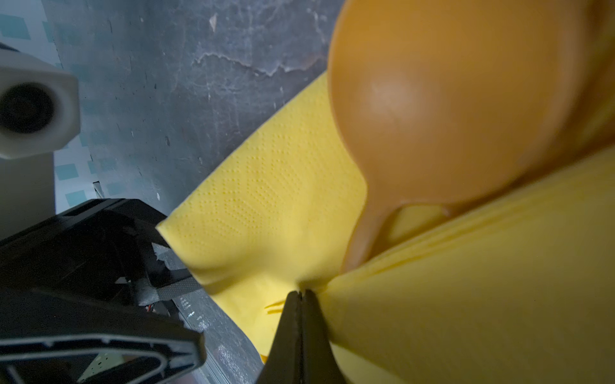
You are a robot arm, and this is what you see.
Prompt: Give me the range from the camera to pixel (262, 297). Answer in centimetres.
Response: 11.6 centimetres

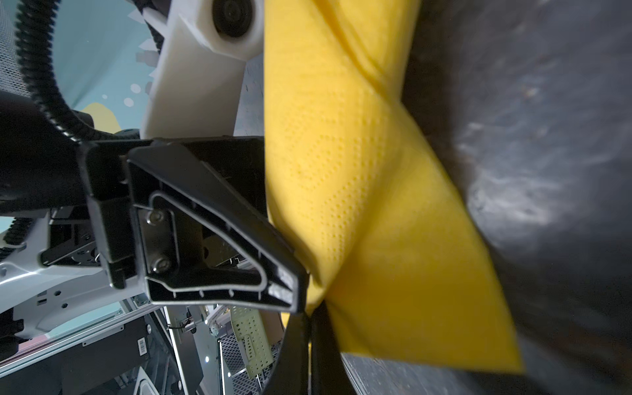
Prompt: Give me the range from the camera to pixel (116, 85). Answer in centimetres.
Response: 54.5 centimetres

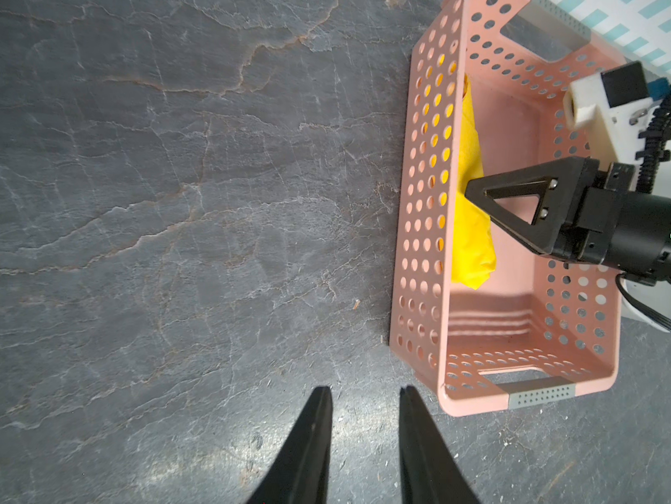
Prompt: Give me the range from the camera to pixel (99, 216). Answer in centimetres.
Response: 19.3 centimetres

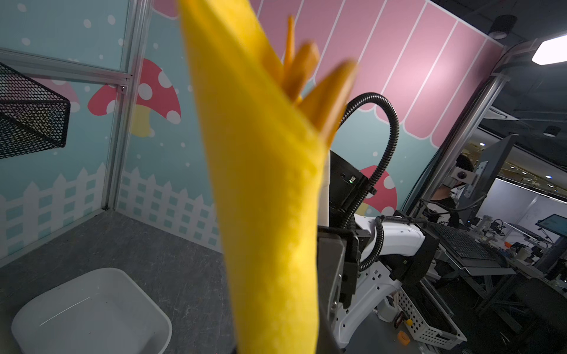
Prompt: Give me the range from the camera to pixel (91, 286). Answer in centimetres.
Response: 45.1 centimetres

